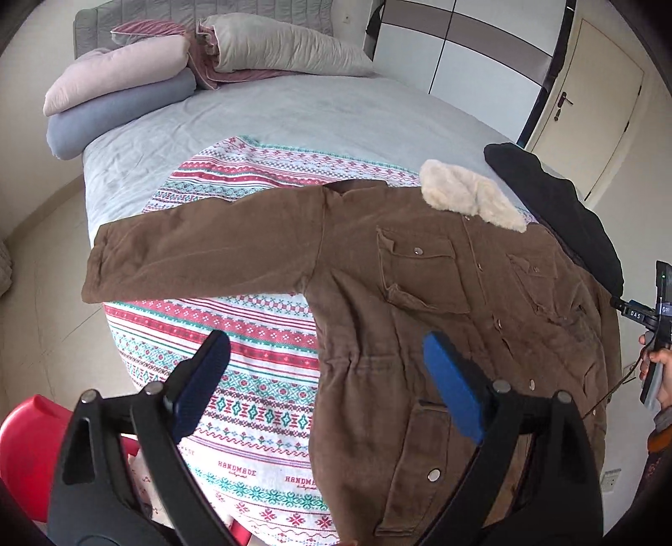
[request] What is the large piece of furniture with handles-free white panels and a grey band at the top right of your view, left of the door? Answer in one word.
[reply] Wardrobe
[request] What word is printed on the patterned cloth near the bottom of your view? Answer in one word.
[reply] Handmade
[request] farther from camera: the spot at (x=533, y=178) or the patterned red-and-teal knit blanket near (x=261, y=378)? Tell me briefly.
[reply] That would be the spot at (x=533, y=178).
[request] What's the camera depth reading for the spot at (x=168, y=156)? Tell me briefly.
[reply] 474 mm from the camera.
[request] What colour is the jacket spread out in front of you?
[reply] The jacket is brown.
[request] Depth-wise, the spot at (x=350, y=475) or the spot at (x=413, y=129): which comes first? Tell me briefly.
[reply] the spot at (x=350, y=475)
